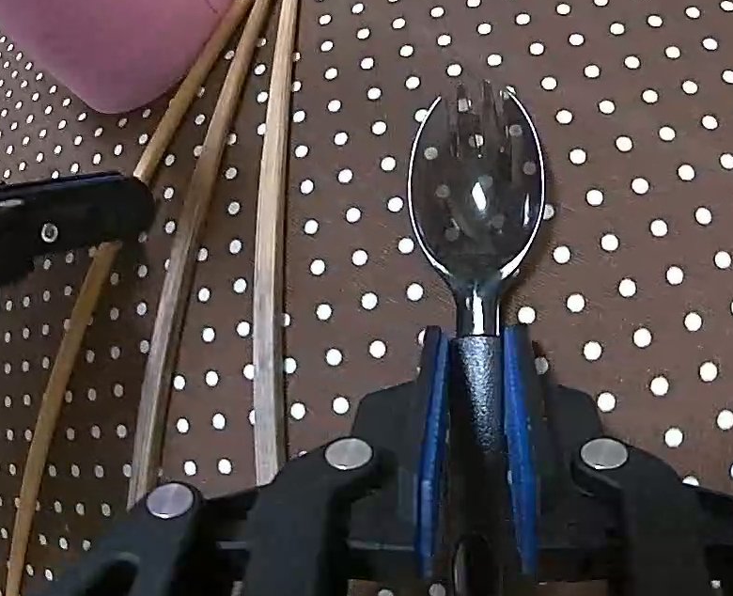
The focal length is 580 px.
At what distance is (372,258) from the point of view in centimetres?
14.4

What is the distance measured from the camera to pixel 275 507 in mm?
76

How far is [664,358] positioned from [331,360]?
7.8 centimetres

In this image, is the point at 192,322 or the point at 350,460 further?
the point at 192,322

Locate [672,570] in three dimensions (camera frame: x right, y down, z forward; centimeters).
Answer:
(3.3, 3.3, 5.5)

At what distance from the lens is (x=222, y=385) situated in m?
0.15

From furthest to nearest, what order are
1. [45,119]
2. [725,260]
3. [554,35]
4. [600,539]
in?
[45,119] > [554,35] > [725,260] > [600,539]

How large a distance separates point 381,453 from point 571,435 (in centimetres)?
3.0

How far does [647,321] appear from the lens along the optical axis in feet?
0.38

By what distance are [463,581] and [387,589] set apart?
2.4 centimetres

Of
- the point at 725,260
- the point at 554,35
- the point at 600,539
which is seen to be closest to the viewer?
the point at 600,539

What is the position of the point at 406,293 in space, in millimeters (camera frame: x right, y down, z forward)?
(9, -1, 139)

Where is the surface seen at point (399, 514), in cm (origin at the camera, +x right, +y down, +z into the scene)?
(0.4, 3.0, 7.6)

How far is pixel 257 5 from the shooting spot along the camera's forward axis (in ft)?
0.58

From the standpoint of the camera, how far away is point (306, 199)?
154mm

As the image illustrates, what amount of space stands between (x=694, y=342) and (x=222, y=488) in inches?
4.72

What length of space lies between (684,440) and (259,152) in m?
0.14

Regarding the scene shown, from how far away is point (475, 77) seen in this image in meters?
0.15

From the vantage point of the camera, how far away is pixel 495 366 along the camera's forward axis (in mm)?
117

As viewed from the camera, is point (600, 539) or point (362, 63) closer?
point (600, 539)

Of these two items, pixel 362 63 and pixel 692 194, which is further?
pixel 362 63

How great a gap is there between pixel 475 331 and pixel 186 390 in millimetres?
81

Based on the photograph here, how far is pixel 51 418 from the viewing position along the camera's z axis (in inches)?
6.62
